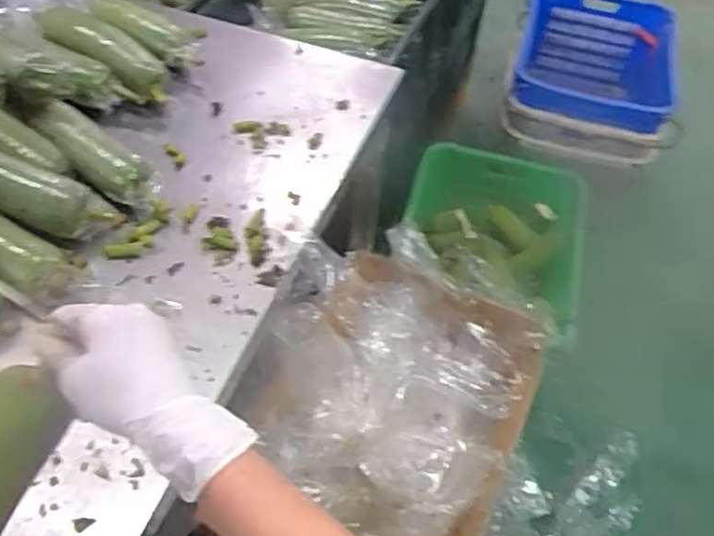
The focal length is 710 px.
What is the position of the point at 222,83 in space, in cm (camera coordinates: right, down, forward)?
(-20.5, -28.0, 107.7)

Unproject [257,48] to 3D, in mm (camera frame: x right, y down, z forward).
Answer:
(-163, -359, 1160)

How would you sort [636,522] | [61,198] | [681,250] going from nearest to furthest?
[61,198] < [636,522] < [681,250]

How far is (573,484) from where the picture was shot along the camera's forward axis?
4.770 ft

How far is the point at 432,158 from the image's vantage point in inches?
73.47

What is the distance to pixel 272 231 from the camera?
33.58 inches

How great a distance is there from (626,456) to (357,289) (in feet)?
3.19

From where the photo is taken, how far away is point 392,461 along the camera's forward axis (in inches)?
36.23

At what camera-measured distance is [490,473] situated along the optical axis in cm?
95.6

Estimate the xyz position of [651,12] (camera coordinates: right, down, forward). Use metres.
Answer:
(0.892, -0.773, 2.129)

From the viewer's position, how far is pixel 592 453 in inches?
57.98

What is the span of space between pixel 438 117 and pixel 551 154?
0.32 metres

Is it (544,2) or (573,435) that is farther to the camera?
(544,2)

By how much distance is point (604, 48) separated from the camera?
221.5 cm

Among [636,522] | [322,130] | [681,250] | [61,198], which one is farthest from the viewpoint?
[681,250]

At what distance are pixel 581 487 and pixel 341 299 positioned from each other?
2.848ft

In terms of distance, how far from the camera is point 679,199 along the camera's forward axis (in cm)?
226.2

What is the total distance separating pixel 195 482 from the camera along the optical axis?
1.270 ft

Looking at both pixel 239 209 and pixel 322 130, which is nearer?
pixel 239 209

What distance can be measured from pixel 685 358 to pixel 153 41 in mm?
1462

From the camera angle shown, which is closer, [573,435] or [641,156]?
[573,435]

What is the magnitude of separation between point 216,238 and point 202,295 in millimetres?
86

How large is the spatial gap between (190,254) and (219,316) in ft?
0.34
